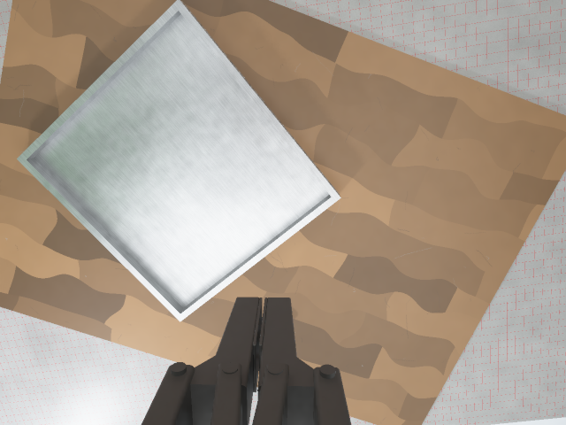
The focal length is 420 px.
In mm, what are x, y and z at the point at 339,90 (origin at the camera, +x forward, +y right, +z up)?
(379, 51, 110)

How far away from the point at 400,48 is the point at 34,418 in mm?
572

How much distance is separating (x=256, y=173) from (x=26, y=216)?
0.779 feet

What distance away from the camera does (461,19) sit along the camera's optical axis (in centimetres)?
36.2

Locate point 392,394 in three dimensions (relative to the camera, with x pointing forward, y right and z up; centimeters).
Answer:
(47.2, 12.3, -20.5)

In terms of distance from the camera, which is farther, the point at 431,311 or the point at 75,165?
the point at 431,311

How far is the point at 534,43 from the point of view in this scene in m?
0.37

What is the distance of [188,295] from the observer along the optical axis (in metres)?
0.44

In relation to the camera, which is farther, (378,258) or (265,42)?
(378,258)

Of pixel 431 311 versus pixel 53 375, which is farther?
pixel 53 375

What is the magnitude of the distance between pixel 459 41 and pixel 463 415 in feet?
1.33

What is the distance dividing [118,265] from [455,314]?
35.7 cm

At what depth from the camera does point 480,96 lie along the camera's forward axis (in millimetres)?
377

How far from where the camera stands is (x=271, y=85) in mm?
379

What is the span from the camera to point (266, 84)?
37.9 cm

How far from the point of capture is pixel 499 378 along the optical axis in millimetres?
466

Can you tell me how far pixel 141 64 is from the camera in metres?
0.37
